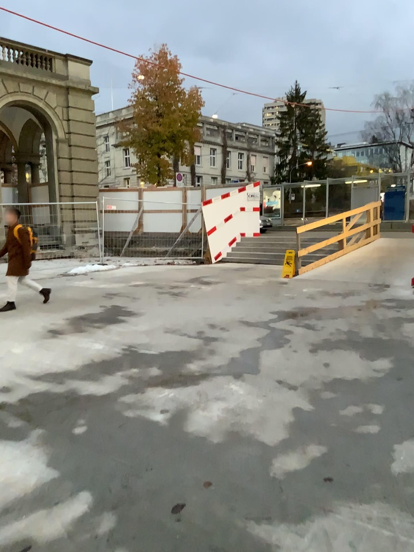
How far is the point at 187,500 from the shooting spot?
2340 millimetres

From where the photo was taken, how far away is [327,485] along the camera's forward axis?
2414 mm

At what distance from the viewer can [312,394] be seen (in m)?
3.60

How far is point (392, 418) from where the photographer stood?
3.14m

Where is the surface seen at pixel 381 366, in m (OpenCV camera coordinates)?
(1.57, 0.87, 4.11)

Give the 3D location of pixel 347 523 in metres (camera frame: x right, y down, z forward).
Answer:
(0.65, 1.17, 2.11)

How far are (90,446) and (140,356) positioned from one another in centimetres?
187

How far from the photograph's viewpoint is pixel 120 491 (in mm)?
2438

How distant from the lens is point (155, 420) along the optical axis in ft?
10.7

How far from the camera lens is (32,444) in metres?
2.99

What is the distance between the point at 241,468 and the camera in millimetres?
2609

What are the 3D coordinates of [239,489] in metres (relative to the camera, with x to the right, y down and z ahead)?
(0.17, 1.15, 2.41)

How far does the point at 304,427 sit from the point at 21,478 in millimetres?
1770

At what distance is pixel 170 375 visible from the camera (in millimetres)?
4180

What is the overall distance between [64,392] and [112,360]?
2.81 feet
